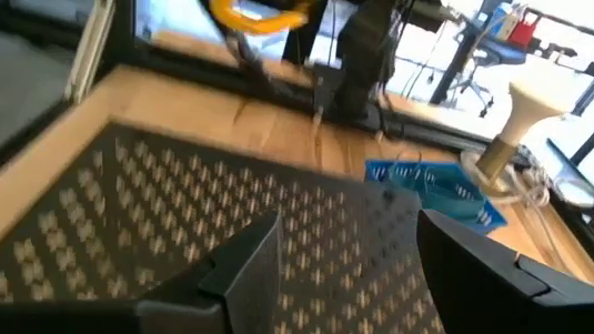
I need to know: is the spot at (305, 28) nearer the camera than the spot at (389, 225) is? Return JSON. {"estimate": false}
i need the depth for the spot at (136, 164)
Answer in centimetres. Return JSON. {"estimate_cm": 21.2}
What's farther from the viewpoint: the spot at (550, 212) or the spot at (439, 115)? Return JSON. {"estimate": "spot at (439, 115)"}
Say whether the spot at (522, 232) is located less than 20 centimeters from the camera that shot this. Return JSON. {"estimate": false}
what is distance of the spot at (111, 104) to the camera
Answer in centimetres. Return JSON. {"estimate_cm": 47.0}
